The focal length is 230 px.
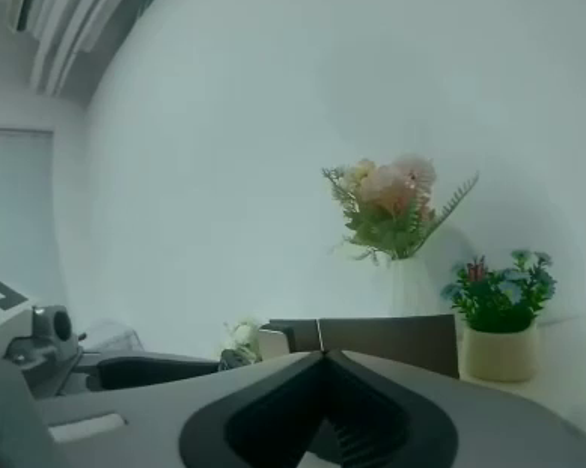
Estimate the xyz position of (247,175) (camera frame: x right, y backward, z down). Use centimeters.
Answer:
(-12.0, -59.3, -15.3)

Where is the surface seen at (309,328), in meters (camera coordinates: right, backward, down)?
(0.019, -0.280, 0.123)

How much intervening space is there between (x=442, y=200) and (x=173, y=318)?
103.3 cm

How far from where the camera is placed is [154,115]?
0.853 metres

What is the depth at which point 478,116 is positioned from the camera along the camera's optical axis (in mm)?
303

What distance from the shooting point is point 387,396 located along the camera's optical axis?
0.192 ft

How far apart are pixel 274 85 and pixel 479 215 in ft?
1.808

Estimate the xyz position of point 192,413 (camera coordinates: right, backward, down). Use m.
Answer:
(-0.031, -0.053, 0.050)

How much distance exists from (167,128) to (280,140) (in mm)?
548

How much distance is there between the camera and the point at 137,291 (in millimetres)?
1097

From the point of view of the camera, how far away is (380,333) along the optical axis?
0.713 feet

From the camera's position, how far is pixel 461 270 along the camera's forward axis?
29.5 centimetres

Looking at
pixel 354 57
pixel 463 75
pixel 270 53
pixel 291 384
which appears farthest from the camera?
pixel 270 53

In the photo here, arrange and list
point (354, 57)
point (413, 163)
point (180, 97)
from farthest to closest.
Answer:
point (180, 97) > point (354, 57) > point (413, 163)

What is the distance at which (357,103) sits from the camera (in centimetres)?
42.2

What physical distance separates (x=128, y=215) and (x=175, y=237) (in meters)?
0.478

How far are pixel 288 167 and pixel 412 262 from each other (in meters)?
0.364

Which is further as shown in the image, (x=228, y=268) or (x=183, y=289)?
(x=183, y=289)

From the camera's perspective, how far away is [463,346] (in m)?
0.274

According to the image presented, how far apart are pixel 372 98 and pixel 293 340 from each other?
457 millimetres

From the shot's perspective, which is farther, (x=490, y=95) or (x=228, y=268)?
(x=228, y=268)

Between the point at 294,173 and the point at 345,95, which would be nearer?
the point at 345,95

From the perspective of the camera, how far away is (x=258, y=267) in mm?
606
